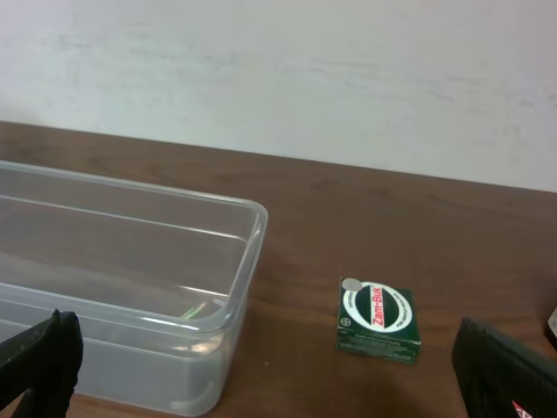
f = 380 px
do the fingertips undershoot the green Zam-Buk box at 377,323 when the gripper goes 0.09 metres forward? Yes
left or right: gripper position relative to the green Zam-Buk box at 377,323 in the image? left
